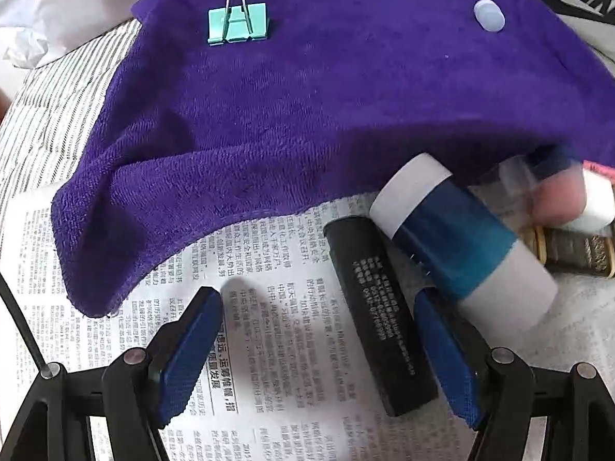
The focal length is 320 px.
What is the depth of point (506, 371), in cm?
6.3
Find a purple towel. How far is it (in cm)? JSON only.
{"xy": [323, 83], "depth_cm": 17.1}
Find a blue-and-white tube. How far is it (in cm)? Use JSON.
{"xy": [463, 253], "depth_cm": 9.6}
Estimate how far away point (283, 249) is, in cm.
13.3
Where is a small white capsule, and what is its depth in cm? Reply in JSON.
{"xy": [489, 14], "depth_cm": 19.3}
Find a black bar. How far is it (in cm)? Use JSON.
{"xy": [380, 314], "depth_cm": 10.9}
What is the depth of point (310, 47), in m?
0.19
